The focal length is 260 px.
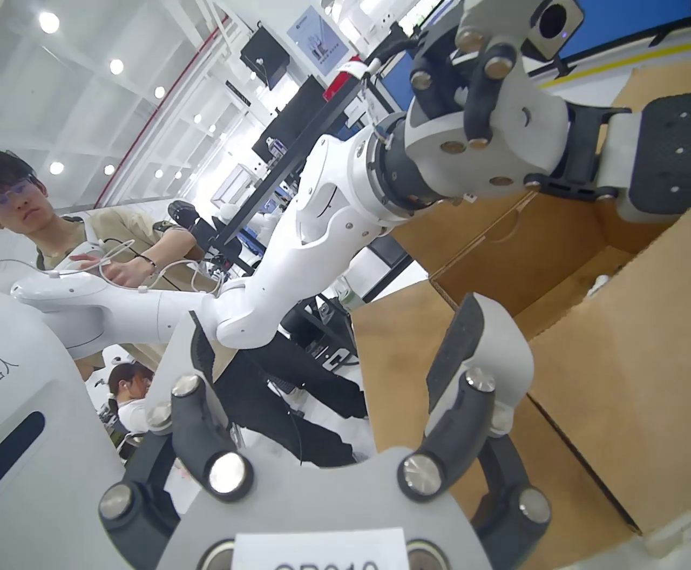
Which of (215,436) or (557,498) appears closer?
(215,436)

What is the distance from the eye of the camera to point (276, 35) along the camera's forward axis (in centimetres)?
296.4

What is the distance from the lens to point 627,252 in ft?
1.044

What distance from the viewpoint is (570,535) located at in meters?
0.118

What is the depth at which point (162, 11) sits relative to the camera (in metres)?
3.174

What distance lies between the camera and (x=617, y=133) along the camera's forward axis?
112 millimetres

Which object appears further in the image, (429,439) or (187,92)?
(187,92)

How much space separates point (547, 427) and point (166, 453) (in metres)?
0.212

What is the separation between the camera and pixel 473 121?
0.322 feet

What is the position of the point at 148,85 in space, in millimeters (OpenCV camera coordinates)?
(-3047, -3106, 3813)

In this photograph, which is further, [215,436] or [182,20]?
[182,20]

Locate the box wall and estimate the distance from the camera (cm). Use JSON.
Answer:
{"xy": [594, 350], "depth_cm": 16.7}

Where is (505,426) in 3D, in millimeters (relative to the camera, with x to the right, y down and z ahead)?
(48, 43, 75)

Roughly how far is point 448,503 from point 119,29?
5.212 metres

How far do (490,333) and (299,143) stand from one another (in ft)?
2.540

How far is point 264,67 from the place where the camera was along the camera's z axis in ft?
10.196

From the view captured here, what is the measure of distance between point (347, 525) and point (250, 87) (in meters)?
5.254

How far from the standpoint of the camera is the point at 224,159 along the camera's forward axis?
4.762 meters
